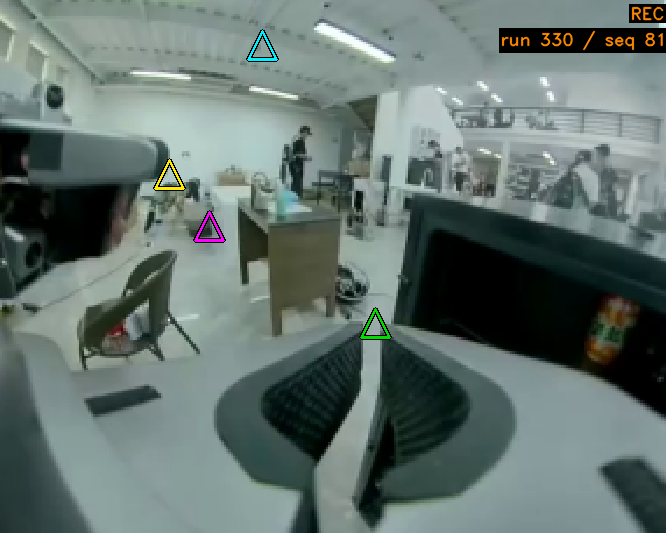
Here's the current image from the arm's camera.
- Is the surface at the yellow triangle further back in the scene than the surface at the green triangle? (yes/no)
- yes
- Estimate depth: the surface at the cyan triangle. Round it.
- approx. 264 centimeters
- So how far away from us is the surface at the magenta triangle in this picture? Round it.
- approx. 311 centimeters
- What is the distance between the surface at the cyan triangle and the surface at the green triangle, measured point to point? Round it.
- approx. 417 centimeters
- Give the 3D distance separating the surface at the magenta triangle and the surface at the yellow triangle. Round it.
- approx. 302 centimeters
